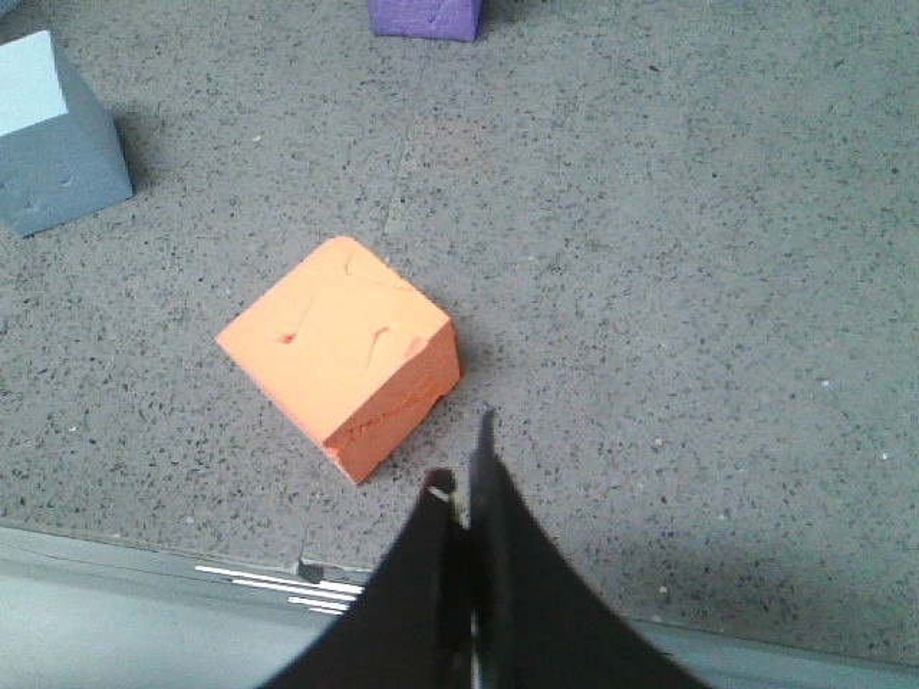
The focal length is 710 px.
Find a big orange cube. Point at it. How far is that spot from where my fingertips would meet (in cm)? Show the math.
Where the fingertips would meet: at (473, 521), depth: about 11.7 cm
Big orange cube: at (342, 343), depth: about 25.0 cm
Ahead = object depth - fingertip depth = 25.0 - 11.7 = 13.3 cm
Right of the fingertips: about -4.3 cm
Down from the fingertips: about -2.6 cm
Straight-line distance = sqrt(ahead^2 + right^2 + down^2) = sqrt(13.3^2 + (-4.3)^2 + (-2.6)^2) = 14.2 cm
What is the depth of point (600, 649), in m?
0.07
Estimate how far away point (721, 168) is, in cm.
34.6
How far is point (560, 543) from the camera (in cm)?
27.2
